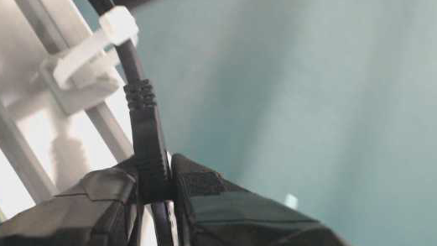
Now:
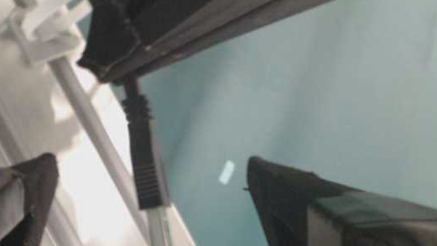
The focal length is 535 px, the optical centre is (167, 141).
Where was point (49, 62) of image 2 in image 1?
[87, 109]
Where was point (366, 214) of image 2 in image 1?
on the gripper
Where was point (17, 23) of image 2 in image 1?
[48, 71]
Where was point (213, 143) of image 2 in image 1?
[270, 177]
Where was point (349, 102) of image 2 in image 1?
[416, 117]
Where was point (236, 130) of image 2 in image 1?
[294, 160]
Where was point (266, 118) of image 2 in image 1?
[326, 144]
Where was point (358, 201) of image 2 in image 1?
on the gripper
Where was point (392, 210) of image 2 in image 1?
on the gripper
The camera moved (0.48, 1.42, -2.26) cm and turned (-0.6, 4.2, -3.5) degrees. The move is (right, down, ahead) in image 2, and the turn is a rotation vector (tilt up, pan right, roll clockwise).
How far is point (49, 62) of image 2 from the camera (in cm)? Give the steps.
Match in image 1: (87, 109)
Lens distortion: small
With the camera's turn undone = (87, 109) rotated by (0.6, -4.2, 3.5) degrees = (49, 97)
Shift in y = 97 - 62 = 35 px
Pixels from centre = 97 - 141 = -44 px
Depth = (focal length * move down - pixels from centre * move ahead) / shift = (535 * 1.42 - (-44) * (-2.26)) / 35 = (759.7 - 99.44) / 35 = 660.26 / 35 = 18.9 cm
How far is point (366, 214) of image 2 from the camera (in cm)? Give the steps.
Match in image 1: it moves with the camera, so can't triangulate
Depth: about 9.8 cm
